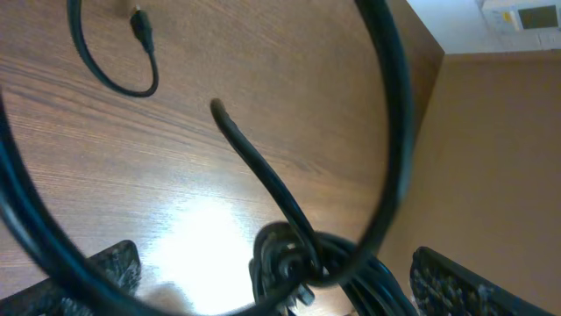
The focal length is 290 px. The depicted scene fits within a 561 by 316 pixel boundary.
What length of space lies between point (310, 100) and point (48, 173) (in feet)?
1.287

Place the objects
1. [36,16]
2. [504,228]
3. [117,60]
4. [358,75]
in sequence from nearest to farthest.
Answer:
1. [36,16]
2. [117,60]
3. [358,75]
4. [504,228]

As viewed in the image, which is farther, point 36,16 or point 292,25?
point 292,25

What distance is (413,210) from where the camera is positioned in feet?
2.663

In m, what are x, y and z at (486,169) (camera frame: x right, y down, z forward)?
(0.517, 0.029, 0.708)

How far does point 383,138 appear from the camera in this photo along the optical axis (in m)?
0.710

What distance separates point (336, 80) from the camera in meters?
0.550

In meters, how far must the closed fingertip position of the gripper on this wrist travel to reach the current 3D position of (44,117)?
0.315

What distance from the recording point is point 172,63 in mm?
352

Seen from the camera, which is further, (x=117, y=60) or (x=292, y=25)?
(x=292, y=25)

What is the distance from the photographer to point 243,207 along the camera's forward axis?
478 millimetres

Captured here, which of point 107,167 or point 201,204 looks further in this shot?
point 201,204

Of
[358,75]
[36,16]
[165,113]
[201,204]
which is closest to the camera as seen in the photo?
[36,16]

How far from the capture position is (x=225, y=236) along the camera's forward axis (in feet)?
1.541

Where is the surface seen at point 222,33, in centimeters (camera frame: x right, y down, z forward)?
(-8.0, -16.8, 38.3)

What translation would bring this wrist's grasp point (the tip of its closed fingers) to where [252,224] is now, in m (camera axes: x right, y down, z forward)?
(-0.049, 0.082, 0.407)

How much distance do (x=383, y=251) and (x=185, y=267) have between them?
2.042 feet

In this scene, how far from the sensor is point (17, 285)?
1.001 feet

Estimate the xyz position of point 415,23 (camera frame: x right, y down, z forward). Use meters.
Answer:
(0.324, -0.325, 0.679)

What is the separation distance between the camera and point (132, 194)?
359 mm

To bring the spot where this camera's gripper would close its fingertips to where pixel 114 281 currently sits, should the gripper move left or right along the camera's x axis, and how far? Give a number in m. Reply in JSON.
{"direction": "left", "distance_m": 0.047}

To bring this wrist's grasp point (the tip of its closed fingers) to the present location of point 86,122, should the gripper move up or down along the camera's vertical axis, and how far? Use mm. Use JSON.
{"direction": "up", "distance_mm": 73}

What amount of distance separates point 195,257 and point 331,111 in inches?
14.18

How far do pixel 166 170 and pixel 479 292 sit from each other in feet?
1.222

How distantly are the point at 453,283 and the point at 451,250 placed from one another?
0.790 metres

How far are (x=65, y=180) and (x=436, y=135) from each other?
0.845 meters

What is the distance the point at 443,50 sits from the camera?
80.3 centimetres
